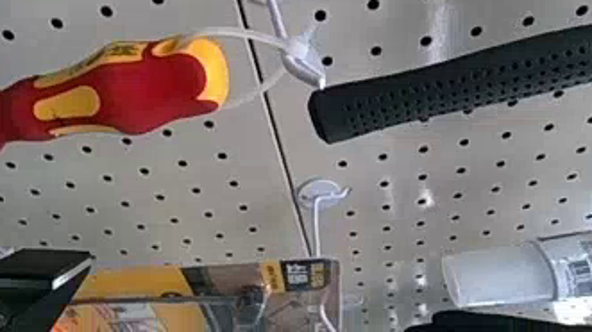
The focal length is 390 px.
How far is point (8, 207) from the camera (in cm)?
29.8
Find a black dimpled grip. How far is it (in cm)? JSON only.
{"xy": [549, 61], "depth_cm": 13.9}
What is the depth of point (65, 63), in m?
0.226
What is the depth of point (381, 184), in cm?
30.2
